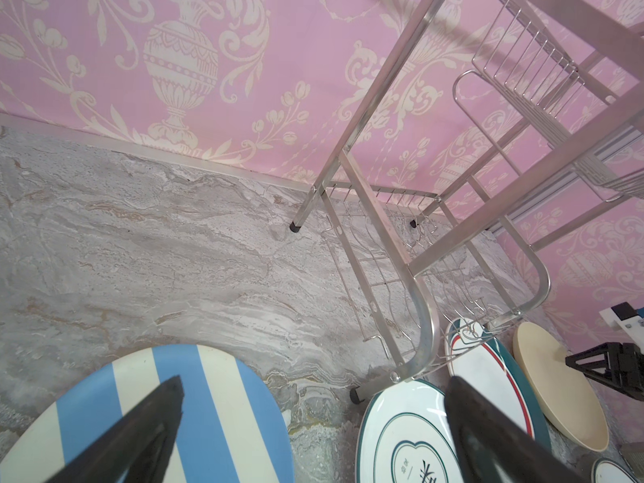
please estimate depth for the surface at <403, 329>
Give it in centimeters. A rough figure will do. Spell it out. forty-two centimetres
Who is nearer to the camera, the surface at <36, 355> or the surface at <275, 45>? the surface at <36, 355>
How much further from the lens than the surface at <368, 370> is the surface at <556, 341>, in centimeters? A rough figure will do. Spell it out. twenty-seven centimetres
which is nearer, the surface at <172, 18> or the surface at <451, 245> the surface at <451, 245>
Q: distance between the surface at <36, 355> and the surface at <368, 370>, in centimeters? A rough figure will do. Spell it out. thirty-two centimetres
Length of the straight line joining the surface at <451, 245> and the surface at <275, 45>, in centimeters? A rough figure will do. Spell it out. thirty centimetres
